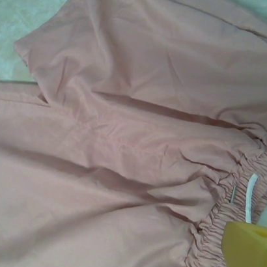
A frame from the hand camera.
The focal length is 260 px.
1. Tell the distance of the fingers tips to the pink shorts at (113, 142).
278 millimeters
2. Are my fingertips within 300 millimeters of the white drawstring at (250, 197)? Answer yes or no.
yes
